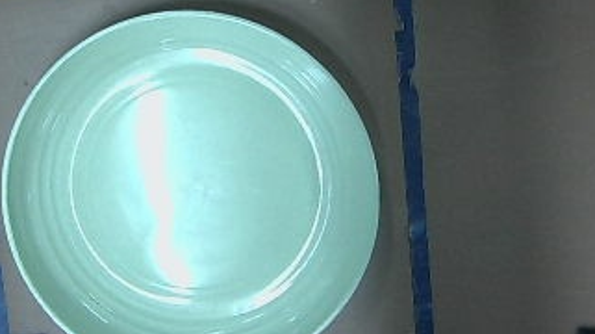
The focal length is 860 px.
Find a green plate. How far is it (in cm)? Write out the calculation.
Location: (189, 188)
Endpoints: (0, 196), (379, 196)
Size in pixels = 379 − 0 = 379 px
True size ≈ 20.7 cm
Distance = focal length × true size / size in pixels = 860 × 20.7 / 379 = 47.0 cm
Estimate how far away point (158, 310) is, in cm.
48.8
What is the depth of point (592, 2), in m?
0.462
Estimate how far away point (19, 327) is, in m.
0.500
